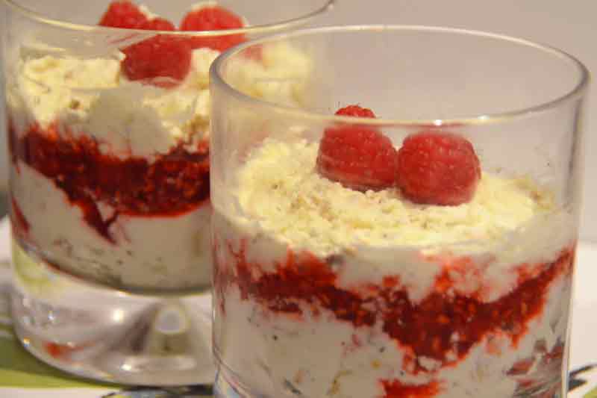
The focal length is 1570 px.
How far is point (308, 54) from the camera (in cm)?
39.1
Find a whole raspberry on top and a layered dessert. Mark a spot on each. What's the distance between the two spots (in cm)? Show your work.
Whole raspberry on top: pixel (357, 154), depth ~ 33.8 cm
Layered dessert: pixel (389, 270), depth ~ 32.9 cm
Difference in the image plane ~ 2.5 cm
Depth difference = 33.8 - 32.9 = 0.9 cm
Straight-line distance = sqrt(difference in the image plane**2 + depth difference**2) = sqrt(2.5**2 + 0.9**2) = 2.7 cm
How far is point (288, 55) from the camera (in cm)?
39.0
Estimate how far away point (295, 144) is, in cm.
35.3
